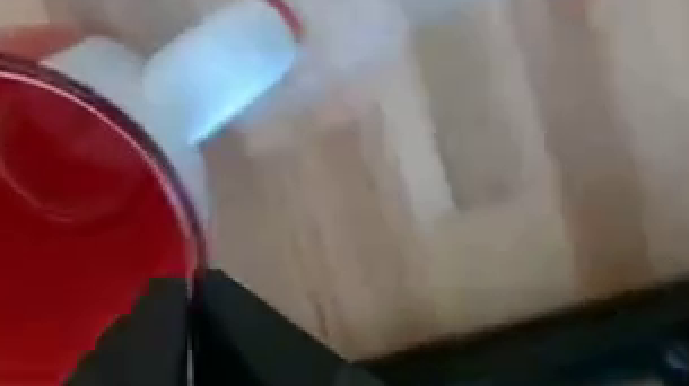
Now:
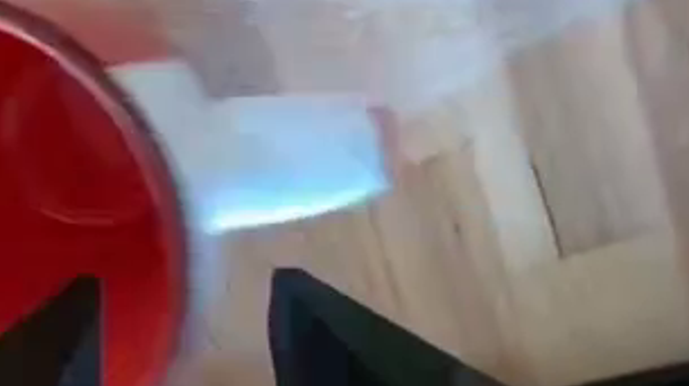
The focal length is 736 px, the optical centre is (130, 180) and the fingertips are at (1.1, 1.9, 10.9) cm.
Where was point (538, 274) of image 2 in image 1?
[440, 226]
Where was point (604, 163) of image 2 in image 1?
[495, 123]
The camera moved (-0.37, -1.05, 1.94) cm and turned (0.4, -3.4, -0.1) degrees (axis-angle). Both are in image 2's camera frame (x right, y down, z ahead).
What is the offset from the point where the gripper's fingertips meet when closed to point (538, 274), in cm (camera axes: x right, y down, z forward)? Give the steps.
Match in image 1: (440, 226)
Lens distortion: small
Without the rotation = (440, 226) rotated by (-0.4, 3.4, 0.1) degrees = (493, 233)
Parallax in x = 493 - 538 = -45 px
Pixels from centre = 493 - 130 = 363 px
Depth = (focal length × move right - pixels from centre × move ahead) / parallax = (736 × (-0.37) - 363 × 1.94) / (-45) = (-272.32 - 704.22) / (-45) = -976.54 / (-45) = 21.7 cm
Right of the camera ≈ 12.2 cm
Down from the camera ≈ 2.8 cm
Offset = (right, down, depth) - fingertips = (12.2, 2.8, 21.7) - (1.1, 1.9, 10.9) = (11.1, 0.9, 10.8) cm
Between the fingers? no
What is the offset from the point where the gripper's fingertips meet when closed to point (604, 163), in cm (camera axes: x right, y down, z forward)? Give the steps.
Match in image 1: (495, 123)
Lens distortion: small
Without the rotation = (495, 123) rotated by (-0.4, 3.4, 0.1) degrees = (551, 127)
Parallax in x = 551 - 604 = -53 px
Pixels from centre = 551 - 130 = 421 px
Depth = (focal length × move right - pixels from centre × move ahead) / parallax = (736 × (-0.37) - 421 × 1.94) / (-53) = (-272.32 - 816.74) / (-53) = -1089.06 / (-53) = 20.5 cm
Right of the camera = (x - centre x) × depth / focal length = (604 - 130) × 20.5 / 736 = 13.2 cm
Down from the camera = (y - centre y) × depth / focal length = (163 - 180) × 20.5 / 736 = -0.5 cm
Offset = (right, down, depth) - fingertips = (13.2, -0.5, 20.5) - (1.1, 1.9, 10.9) = (12.1, -2.4, 9.6) cm
Between the fingers? no
